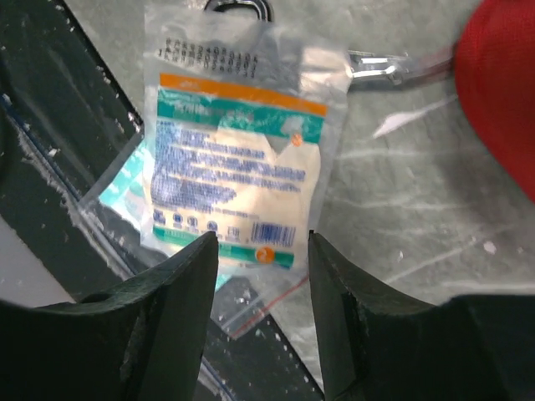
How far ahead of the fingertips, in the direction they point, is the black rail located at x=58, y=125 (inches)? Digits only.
2.6

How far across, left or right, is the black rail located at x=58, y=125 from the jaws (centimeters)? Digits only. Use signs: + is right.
-11.6

